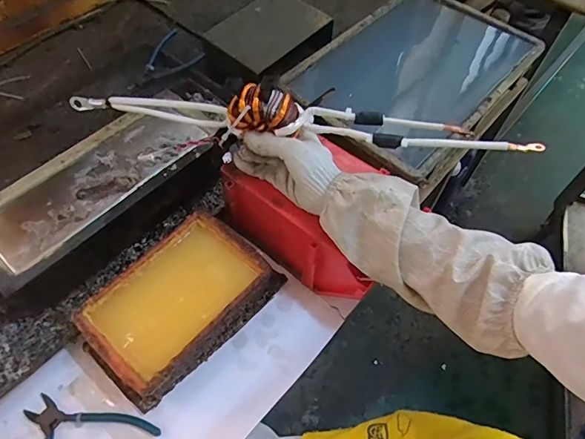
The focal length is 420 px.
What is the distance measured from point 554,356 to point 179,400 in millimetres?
385

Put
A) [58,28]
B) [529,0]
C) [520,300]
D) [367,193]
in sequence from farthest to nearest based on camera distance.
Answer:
[529,0]
[58,28]
[367,193]
[520,300]

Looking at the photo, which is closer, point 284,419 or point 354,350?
point 284,419

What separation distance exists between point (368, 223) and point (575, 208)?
1330mm

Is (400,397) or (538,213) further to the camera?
(538,213)

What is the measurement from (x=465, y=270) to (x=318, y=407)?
3.135 feet

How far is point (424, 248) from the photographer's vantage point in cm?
42.4

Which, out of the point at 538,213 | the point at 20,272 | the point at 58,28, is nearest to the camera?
the point at 20,272

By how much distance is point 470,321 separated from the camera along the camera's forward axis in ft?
1.357

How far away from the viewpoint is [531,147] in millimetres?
415

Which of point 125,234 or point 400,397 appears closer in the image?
point 125,234

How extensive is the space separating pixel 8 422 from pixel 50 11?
2.574 feet

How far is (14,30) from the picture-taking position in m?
0.836

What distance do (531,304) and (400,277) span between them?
0.419 feet

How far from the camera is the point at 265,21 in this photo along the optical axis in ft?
2.604

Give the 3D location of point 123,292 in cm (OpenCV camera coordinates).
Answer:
(-20.1, 8.7, 50.5)

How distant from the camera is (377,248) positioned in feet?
1.480

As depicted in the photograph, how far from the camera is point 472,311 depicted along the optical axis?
40.9cm

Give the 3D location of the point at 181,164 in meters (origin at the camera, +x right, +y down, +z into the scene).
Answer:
(-0.153, -0.076, 0.586)

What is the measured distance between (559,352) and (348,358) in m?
1.039

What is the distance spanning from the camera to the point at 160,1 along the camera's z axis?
37.80 inches

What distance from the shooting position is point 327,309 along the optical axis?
55.7cm

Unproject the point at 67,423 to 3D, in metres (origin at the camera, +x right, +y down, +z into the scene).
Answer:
(-0.252, 0.228, 0.474)
